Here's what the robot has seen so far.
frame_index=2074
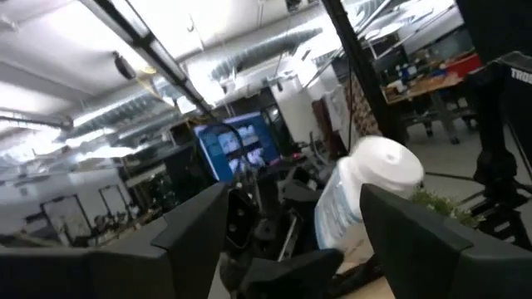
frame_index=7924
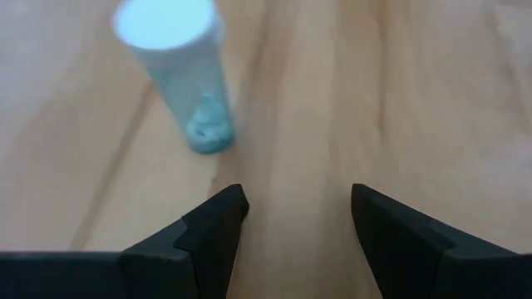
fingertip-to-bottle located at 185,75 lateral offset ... Left by 3.2cm.
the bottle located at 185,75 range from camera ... 7.1cm.
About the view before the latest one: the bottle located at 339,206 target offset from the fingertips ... Right by 3.4cm / down by 3.4cm / forward by 5.1cm.
